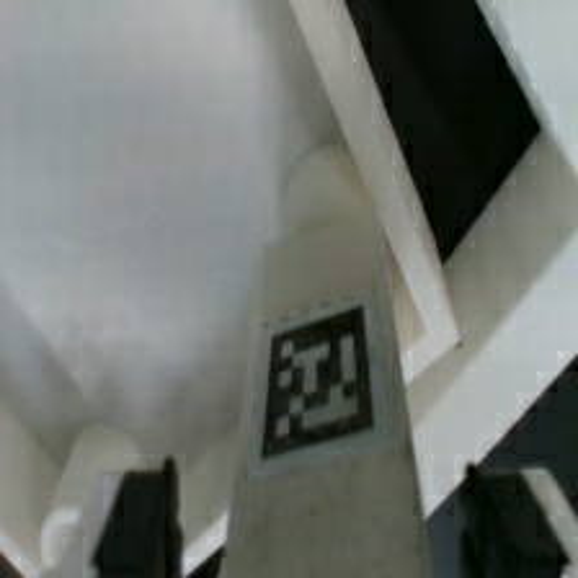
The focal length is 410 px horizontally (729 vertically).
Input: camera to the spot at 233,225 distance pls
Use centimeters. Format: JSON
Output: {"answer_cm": 13.2}
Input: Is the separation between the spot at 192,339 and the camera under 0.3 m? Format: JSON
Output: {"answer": true}
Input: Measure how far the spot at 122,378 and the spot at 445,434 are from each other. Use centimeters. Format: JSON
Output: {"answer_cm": 11.6}
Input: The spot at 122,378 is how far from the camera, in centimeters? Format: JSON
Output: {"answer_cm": 15.6}
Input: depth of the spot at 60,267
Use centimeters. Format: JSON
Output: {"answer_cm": 14.3}
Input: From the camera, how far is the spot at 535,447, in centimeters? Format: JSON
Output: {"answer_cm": 15.7}
